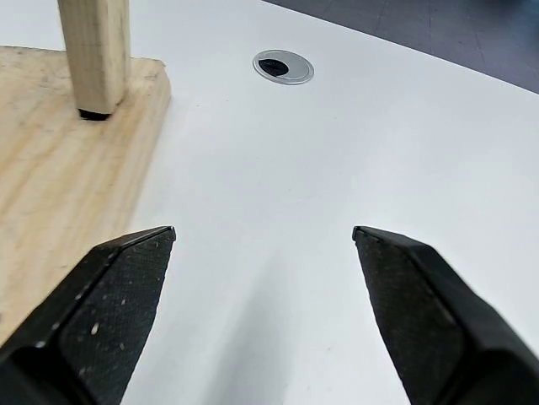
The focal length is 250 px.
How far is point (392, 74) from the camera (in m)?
0.27
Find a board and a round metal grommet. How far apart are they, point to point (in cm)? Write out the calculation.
Board: at (72, 170), depth ~ 12.8 cm
Round metal grommet: at (281, 67), depth ~ 25.4 cm
Difference across the image ~ 16.9 cm
Depth difference = 25.4 - 12.8 = 12.6 cm
Distance = sqrt(difference across the image**2 + depth difference**2) = sqrt(16.9**2 + 12.6**2) = 21.1 cm
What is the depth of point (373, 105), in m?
0.24
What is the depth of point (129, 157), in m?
0.14
